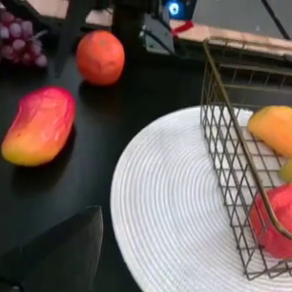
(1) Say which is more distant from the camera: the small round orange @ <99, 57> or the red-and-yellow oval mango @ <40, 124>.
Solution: The small round orange is farther.
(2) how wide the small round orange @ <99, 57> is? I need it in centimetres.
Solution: The small round orange @ <99, 57>: about 7.0 cm.
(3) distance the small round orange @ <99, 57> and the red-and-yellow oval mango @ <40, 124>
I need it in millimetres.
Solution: Straight line: 146 mm.
